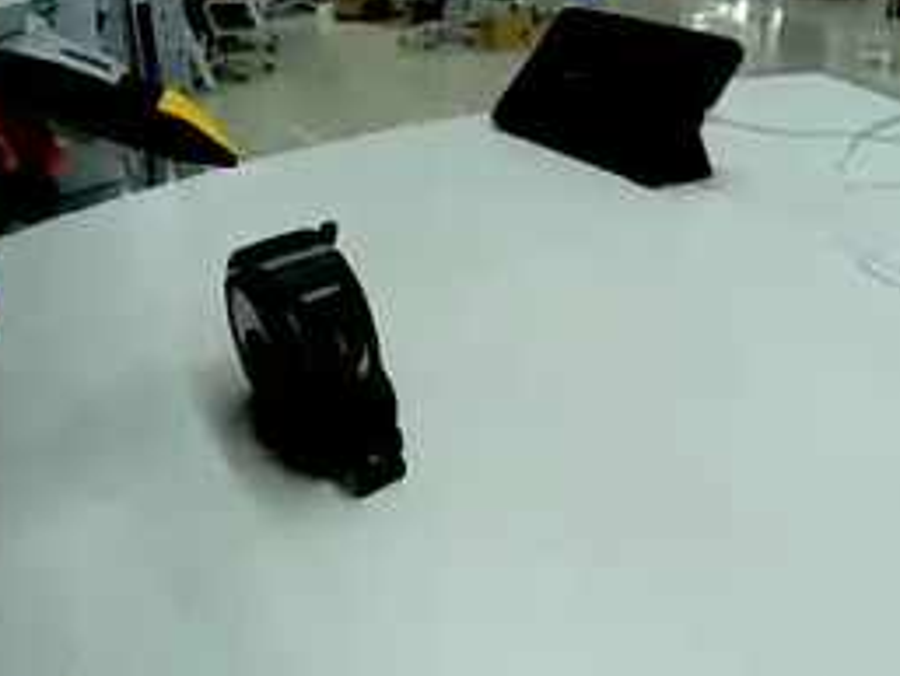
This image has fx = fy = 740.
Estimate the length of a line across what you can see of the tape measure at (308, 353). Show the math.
True size ≈ 11.0 cm
Edge pixels: (276, 235), (346, 488)
Apparent size = √((346 − 276)² + (488 − 235)²) = 263 px
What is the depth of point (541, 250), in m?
0.48
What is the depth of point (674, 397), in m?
0.35
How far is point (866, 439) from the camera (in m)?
0.31
